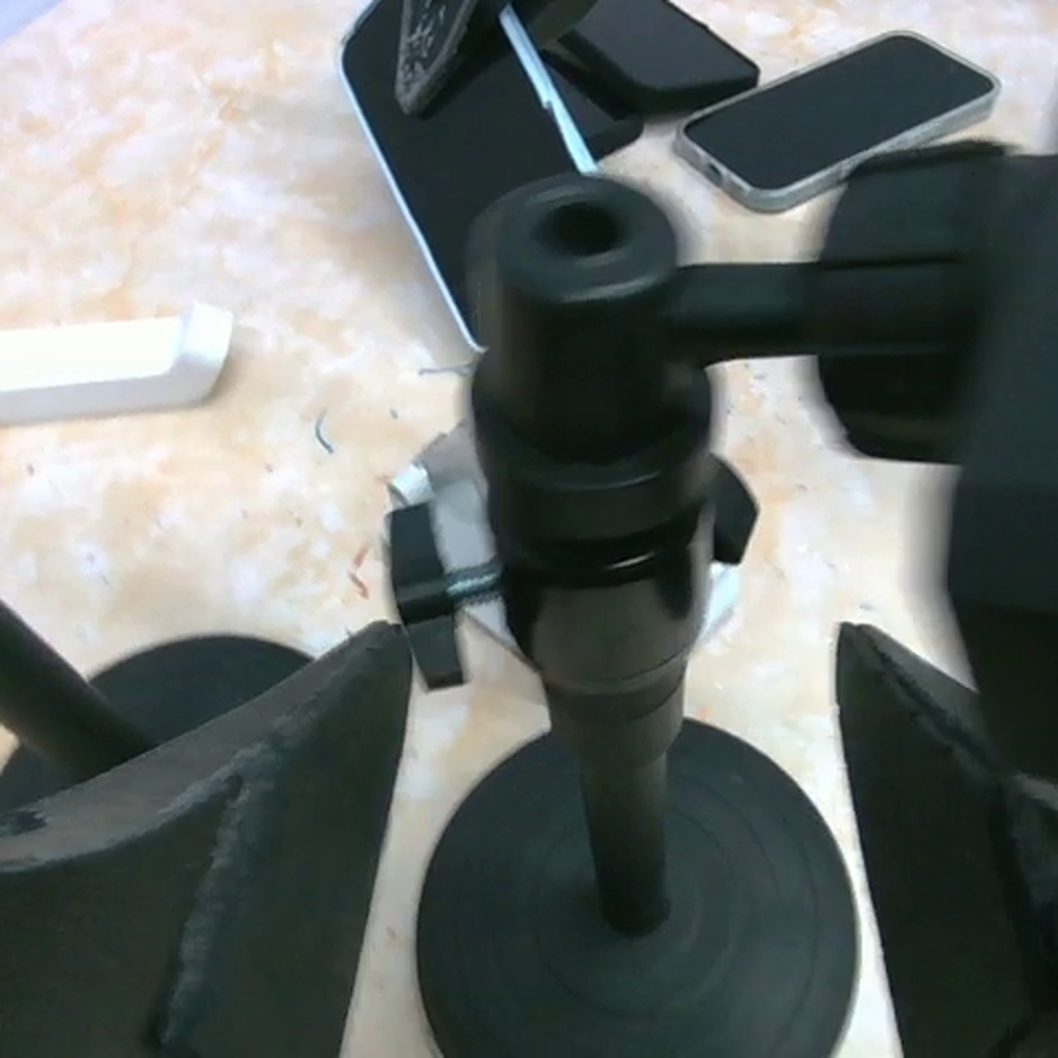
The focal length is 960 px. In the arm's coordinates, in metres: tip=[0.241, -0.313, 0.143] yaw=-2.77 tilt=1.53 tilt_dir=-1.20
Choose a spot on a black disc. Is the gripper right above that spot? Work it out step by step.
Black disc: pixel (730, 986)
Where the gripper would land: (619, 652)
Gap right in the picture ≈ 0.017 m
Gap up in the picture ≈ -0.023 m
Picture right, in the arm's axes = (cos(yaw), sin(yaw)) = (cos(-2.77), sin(-2.77)) = (-0.932, -0.363)
Picture up, in the arm's axes = (-sin(yaw), cos(yaw)) = (0.363, -0.932)
Move = gap right · picture right + gap up · picture up = 0.017 · (-0.932, -0.363) + (-0.023) · (0.363, -0.932) = (-0.024, 0.015) m
New position = tip + move = (0.241, -0.313) + (-0.024, 0.015) = (0.217, -0.298) m
Distance to move = √((-0.024)² + 0.015²) = 0.028 m
Lined up (within 0.02 m)? 0.028 ≥ 0.02, so no
